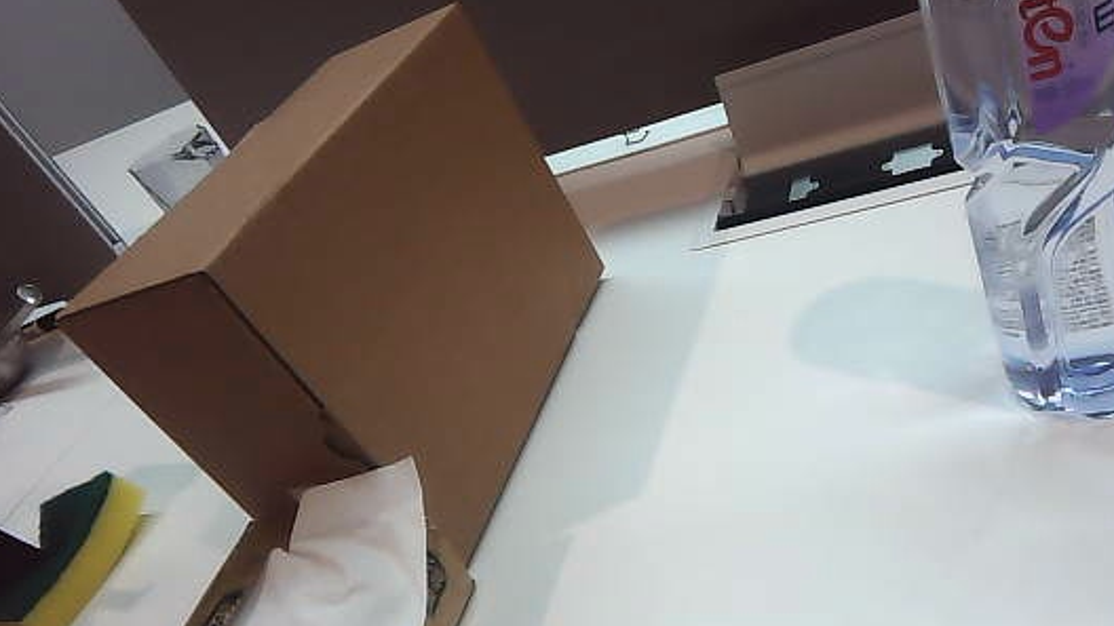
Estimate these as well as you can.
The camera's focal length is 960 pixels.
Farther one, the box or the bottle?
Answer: It's the box.
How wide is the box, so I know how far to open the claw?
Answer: 238 millimeters or so.
